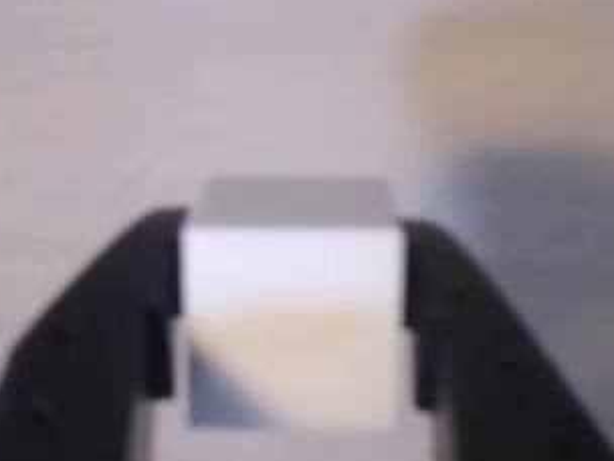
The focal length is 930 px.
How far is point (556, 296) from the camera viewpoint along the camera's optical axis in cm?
19.2

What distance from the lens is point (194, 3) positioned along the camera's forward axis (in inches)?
7.34

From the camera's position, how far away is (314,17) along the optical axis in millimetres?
184

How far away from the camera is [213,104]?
18.9 centimetres

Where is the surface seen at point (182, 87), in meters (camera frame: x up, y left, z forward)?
(0.029, 0.026, 0.189)

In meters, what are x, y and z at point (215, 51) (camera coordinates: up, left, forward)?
(0.037, 0.019, 0.187)

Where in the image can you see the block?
[293, 306]

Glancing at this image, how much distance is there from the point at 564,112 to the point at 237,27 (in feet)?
0.230

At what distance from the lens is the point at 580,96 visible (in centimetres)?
18.4

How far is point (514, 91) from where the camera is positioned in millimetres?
186

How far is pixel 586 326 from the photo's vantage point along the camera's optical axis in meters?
0.192

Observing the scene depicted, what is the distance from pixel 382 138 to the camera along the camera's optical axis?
0.610 ft

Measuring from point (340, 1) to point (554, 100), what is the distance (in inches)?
1.92
